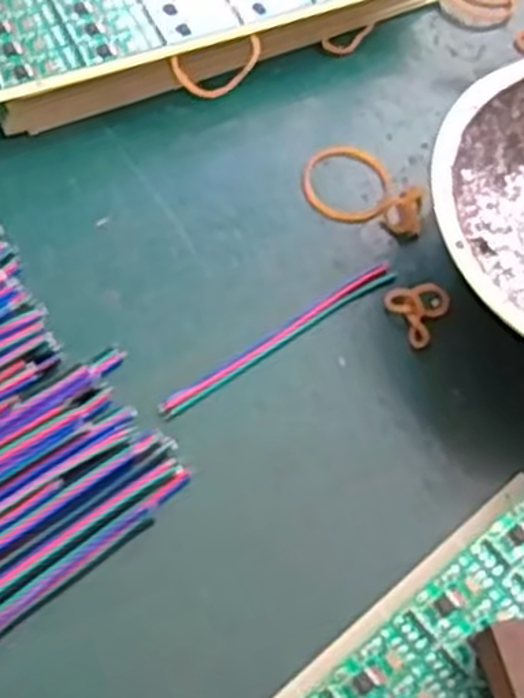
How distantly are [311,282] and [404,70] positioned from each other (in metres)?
0.116

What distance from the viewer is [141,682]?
282 mm

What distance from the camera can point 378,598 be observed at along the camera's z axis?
0.994 ft

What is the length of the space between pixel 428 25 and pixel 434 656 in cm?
25.8

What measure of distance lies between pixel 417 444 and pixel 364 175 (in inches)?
4.11

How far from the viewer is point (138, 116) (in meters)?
0.378

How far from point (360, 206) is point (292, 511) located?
0.387 ft

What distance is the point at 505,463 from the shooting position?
1.091 feet

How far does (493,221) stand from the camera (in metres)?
0.371

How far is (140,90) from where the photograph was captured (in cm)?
36.8

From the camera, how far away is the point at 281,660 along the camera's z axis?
29.0 centimetres

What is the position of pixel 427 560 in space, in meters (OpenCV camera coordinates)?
(0.047, 0.059, 0.311)

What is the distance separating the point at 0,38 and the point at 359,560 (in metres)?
0.216

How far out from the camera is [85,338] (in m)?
0.327

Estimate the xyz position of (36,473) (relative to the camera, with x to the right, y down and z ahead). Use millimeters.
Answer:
(-65, 35, 299)

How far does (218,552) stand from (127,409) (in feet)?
0.161

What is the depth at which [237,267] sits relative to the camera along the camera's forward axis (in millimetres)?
352

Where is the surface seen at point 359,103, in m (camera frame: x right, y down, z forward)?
(0.039, -0.098, 0.396)
